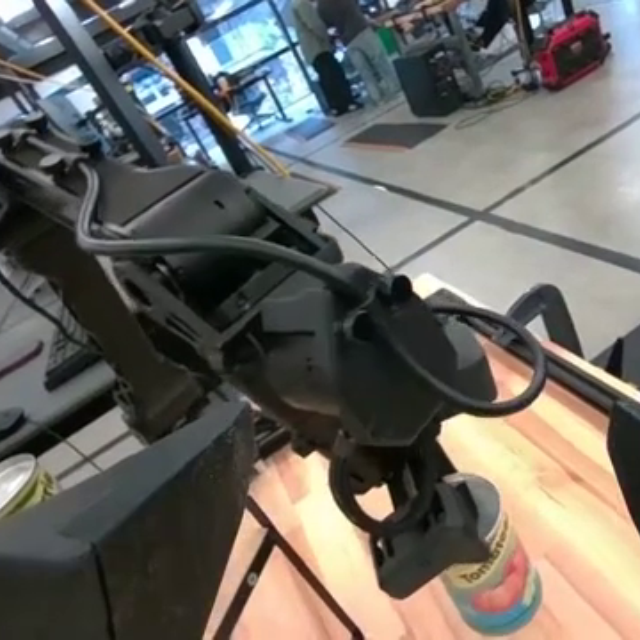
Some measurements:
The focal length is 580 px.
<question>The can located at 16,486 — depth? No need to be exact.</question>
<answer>about 37 cm</answer>
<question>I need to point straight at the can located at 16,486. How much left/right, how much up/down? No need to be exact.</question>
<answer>25 cm to the left, 17 cm down</answer>
